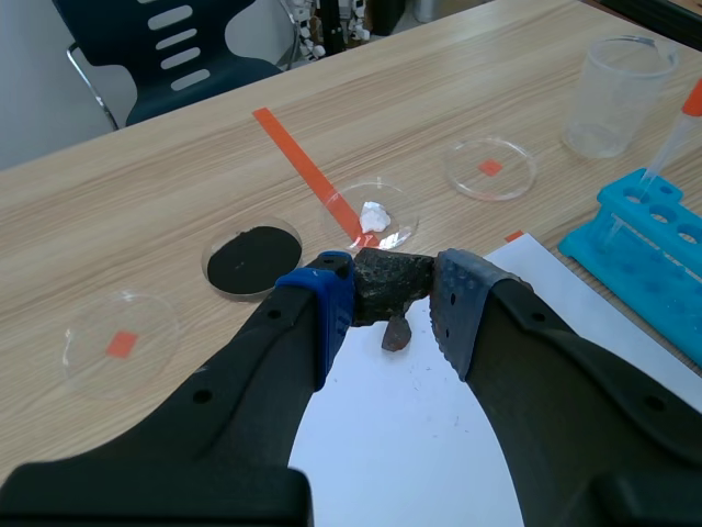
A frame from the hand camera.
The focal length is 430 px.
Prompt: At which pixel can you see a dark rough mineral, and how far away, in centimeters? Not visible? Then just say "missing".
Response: 386,286, 13.3 cm

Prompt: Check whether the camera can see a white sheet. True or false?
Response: True.

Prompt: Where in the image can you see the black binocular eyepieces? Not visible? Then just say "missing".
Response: missing

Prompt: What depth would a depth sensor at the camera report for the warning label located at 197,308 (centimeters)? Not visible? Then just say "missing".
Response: missing

